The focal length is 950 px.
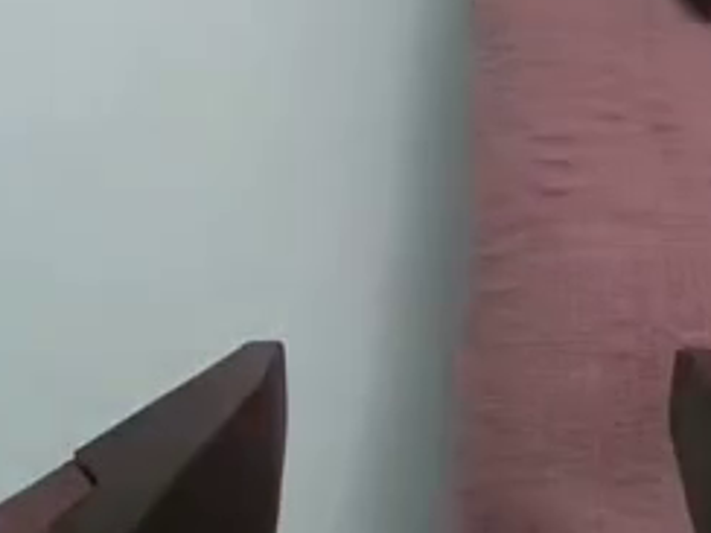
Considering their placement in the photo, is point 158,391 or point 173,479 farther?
point 158,391

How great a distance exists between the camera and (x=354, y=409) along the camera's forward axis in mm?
177

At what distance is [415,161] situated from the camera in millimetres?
204

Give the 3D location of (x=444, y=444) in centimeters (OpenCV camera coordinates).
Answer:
(1.7, 3.3, 17.7)

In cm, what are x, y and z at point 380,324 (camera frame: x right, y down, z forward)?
(0.5, 1.1, 18.6)

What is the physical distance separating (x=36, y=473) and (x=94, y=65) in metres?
0.087

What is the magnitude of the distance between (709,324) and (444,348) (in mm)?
50

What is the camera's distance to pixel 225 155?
19.7 cm

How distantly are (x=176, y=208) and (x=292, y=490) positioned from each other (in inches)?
2.39

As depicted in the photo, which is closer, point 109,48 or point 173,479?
point 173,479

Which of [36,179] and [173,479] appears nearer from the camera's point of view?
[173,479]

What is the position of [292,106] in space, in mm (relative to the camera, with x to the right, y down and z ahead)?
(-13, -35, 206)

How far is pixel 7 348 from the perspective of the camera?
172 mm

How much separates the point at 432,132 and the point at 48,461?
104mm

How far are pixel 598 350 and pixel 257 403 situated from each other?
83 millimetres

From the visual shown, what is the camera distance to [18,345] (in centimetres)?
17.3

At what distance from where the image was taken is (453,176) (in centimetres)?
20.4

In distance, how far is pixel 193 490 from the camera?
0.072 metres

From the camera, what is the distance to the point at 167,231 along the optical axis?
0.188 metres

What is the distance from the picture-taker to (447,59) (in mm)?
219
